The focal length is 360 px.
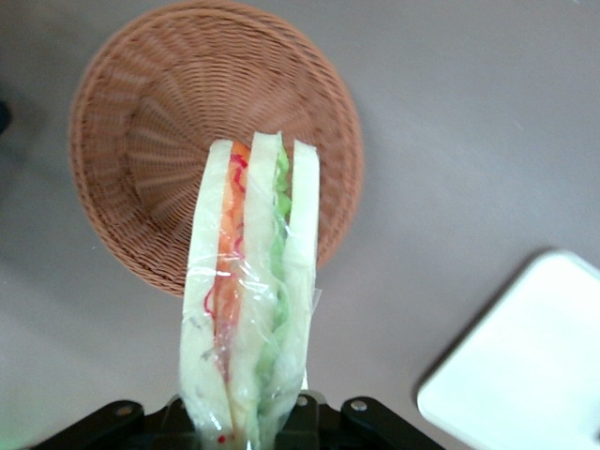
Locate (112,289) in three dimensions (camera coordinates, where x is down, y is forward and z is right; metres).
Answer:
(0.076, 0.463, -0.243)

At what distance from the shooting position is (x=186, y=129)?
38.7 centimetres

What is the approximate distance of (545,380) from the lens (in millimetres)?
447

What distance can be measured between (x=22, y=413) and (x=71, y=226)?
0.31 metres

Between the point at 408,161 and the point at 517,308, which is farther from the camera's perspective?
the point at 517,308

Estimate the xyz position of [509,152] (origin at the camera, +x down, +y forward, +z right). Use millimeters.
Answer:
(-82, 385, 220)

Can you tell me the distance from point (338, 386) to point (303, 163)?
16.62 inches

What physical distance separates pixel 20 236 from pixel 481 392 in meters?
0.61

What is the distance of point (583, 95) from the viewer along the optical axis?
0.36 meters

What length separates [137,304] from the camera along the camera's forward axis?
1.530 feet

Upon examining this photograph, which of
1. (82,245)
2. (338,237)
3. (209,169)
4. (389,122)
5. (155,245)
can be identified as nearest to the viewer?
(209,169)

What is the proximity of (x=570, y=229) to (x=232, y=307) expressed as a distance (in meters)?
0.44

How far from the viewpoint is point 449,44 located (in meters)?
0.36

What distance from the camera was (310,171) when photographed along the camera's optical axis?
12.4 centimetres

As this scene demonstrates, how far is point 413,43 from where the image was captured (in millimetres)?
365

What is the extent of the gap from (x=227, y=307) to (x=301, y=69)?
0.963 ft

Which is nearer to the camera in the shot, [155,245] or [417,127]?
[417,127]

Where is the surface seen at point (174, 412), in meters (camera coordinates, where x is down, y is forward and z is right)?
(0.054, 0.107, -0.038)

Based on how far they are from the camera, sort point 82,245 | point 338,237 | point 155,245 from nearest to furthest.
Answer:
point 338,237 → point 155,245 → point 82,245

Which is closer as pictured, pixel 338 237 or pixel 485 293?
pixel 338 237

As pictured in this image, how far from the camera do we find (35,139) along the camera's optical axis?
0.42 meters

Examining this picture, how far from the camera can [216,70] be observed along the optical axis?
14.52 inches

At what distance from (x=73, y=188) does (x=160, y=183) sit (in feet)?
0.39
